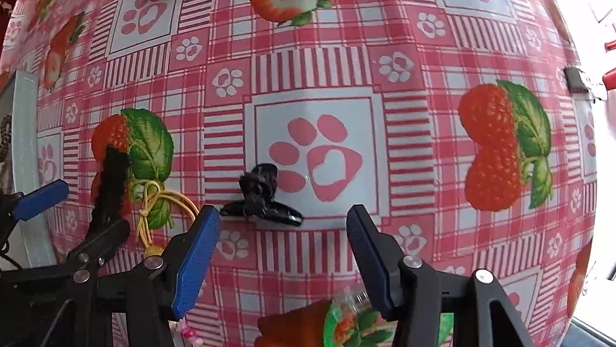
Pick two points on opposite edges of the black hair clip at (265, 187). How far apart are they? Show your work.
Actual span: about 2.9 cm
Edges: (261, 219), (269, 163)
Span in the image = sqrt((269 - 261)^2 + (219 - 163)^2) = 57 px
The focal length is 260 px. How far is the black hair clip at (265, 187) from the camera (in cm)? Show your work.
Distance = focal length * actual span / span in the image = 260 * 2.9 / 57 = 13.2 cm
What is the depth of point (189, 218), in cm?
14.5
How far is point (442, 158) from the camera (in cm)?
12.2
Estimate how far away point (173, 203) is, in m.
0.148
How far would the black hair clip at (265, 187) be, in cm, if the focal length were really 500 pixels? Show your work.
Distance = focal length * actual span / span in the image = 500 * 2.9 / 57 = 25.4 cm
